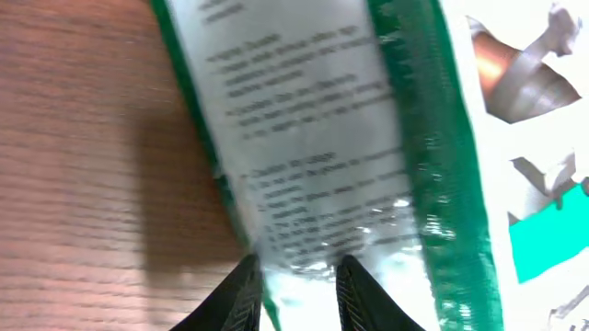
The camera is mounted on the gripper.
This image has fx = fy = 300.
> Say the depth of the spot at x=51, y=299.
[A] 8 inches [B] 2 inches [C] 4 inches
C
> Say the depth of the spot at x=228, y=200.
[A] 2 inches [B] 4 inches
B
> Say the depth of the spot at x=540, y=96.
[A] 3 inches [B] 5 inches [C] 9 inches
A
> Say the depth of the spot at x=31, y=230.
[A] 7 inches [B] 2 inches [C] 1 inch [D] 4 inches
D
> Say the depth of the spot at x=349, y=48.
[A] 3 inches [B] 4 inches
A
